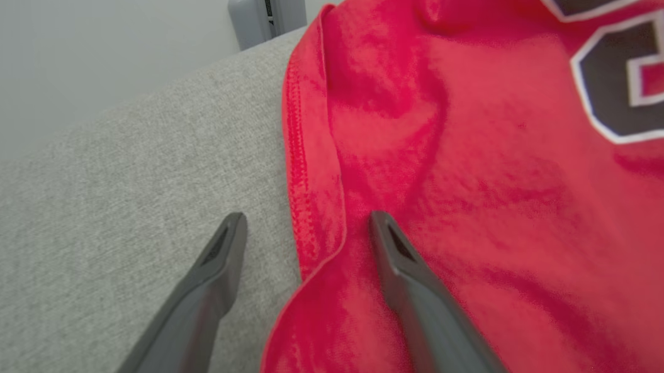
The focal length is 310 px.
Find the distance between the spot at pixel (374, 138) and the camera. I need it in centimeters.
12.1 cm
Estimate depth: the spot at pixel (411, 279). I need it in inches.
3.0 in
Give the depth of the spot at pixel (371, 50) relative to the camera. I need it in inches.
5.1 in
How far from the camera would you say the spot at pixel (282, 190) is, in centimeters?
11.5 cm
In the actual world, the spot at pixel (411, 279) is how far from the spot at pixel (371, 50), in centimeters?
9.6 cm
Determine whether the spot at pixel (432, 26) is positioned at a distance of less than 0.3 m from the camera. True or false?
true
